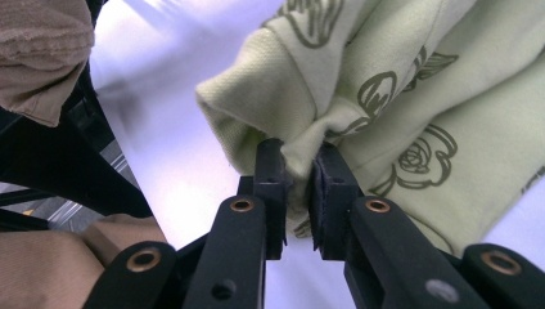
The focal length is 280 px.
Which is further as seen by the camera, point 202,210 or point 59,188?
point 59,188

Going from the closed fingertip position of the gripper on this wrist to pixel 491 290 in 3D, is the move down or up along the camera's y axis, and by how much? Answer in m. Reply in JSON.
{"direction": "down", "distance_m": 0.019}

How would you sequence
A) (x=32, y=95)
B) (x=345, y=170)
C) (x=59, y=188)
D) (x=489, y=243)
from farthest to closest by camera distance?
(x=59, y=188) → (x=32, y=95) → (x=345, y=170) → (x=489, y=243)

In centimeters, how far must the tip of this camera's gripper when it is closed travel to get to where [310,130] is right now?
2.3

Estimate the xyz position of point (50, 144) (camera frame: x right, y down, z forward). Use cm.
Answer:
(-24.0, -1.0, 30.1)

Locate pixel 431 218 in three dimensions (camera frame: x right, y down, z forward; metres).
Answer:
(0.068, 0.027, 0.118)

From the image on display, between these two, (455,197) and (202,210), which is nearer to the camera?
(455,197)

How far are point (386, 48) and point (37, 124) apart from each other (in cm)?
31.6

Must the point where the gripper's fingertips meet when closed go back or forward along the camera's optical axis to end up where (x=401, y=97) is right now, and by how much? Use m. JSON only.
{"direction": "forward", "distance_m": 0.029}

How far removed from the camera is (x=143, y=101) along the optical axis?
239mm

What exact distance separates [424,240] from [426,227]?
70 millimetres

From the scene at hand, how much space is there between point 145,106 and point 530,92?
0.817 feet

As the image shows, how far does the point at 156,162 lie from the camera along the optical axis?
0.198 meters

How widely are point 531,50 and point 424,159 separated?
0.234 feet

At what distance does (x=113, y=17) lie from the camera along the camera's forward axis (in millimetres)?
344

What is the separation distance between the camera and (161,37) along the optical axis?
0.278 metres

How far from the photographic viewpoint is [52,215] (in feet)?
4.032

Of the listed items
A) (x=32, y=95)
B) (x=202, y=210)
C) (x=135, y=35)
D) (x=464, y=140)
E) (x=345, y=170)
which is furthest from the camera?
(x=135, y=35)

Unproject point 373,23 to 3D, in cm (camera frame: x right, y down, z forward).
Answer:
(4.2, -5.4, 11.6)

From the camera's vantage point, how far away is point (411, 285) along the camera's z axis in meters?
0.048

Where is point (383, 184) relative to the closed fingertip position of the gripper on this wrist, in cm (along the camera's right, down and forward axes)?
(3.9, 0.7, 0.8)

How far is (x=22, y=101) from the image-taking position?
0.726 ft

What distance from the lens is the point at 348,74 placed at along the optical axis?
108 mm

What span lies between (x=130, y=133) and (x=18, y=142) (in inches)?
5.41

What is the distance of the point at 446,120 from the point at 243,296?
0.134m

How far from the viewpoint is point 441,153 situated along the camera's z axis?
5.09 inches

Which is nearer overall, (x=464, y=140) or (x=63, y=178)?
(x=464, y=140)
